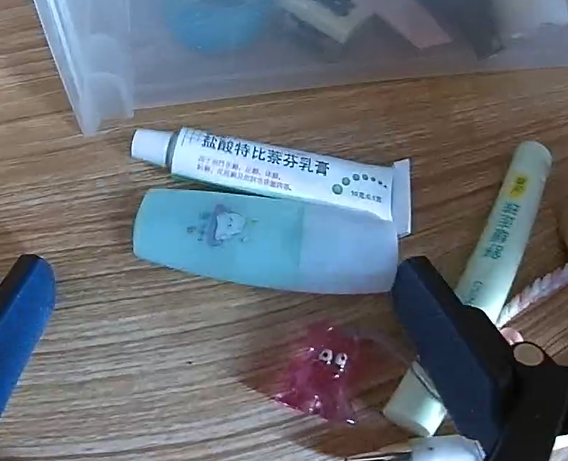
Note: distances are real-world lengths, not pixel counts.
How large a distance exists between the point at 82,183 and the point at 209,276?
5.1 centimetres

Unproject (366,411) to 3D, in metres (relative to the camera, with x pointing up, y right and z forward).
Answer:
(-0.050, 0.023, 0.113)

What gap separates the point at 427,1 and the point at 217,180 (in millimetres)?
87

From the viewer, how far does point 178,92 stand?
0.447 feet

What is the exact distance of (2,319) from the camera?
78 millimetres

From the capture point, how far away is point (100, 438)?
10.0 centimetres

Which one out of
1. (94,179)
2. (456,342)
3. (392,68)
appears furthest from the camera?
(392,68)

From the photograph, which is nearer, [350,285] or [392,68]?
[350,285]

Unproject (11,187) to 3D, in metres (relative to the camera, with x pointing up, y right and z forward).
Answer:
(0.011, -0.087, 0.123)

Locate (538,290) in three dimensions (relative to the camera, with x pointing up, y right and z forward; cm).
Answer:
(-2.4, 8.5, 13.0)

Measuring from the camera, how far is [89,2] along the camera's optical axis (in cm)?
9.0

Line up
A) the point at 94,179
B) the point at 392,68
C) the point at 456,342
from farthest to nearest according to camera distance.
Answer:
the point at 392,68 → the point at 94,179 → the point at 456,342

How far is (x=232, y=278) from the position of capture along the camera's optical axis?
0.379ft

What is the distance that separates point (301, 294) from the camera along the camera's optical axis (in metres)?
0.125

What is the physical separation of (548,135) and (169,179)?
155 mm

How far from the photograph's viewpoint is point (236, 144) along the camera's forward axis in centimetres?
12.7

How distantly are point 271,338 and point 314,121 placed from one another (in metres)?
0.075

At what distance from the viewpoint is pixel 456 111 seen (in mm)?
162

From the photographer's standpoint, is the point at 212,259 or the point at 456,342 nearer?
the point at 456,342

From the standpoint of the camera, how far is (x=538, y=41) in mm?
160

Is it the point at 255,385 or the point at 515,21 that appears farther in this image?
the point at 515,21

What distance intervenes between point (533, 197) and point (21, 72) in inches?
7.55

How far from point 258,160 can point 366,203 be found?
1.34 inches
